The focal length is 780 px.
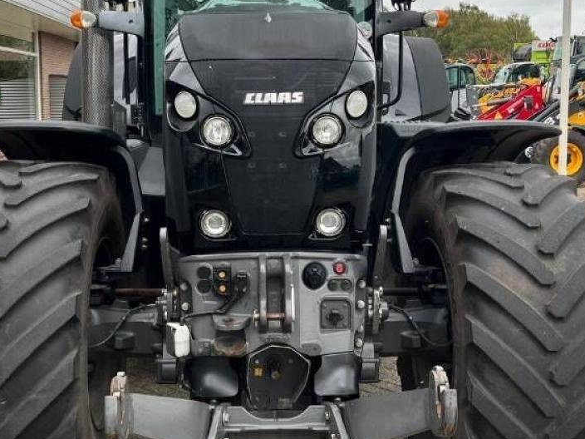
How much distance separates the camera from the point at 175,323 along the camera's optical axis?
2.66m

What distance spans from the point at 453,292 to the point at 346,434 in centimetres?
63

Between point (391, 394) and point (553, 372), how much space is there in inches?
20.3

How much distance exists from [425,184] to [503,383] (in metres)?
0.89

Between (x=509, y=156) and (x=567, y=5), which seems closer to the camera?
(x=509, y=156)

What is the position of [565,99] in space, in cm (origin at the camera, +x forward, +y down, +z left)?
(1130, -175, -394)

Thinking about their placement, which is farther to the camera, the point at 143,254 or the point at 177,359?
the point at 143,254

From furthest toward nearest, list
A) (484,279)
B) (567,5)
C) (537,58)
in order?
(537,58)
(567,5)
(484,279)

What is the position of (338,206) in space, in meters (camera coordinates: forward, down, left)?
(2.72, -0.05, -0.16)

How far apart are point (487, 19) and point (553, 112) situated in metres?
58.3

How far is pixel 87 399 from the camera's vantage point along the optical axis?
2676mm

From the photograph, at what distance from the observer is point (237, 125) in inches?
102

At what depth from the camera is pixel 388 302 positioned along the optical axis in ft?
11.2

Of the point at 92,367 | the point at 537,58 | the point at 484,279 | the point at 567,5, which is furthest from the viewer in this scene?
the point at 537,58

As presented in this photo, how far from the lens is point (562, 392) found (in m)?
2.54

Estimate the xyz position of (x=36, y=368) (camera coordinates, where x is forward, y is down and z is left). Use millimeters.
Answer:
(2455, 468, 808)

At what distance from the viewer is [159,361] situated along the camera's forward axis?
2771mm

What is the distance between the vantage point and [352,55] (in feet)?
8.68

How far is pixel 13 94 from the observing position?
15290 mm

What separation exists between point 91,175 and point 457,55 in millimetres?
62975

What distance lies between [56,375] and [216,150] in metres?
0.88

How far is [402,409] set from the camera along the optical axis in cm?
259
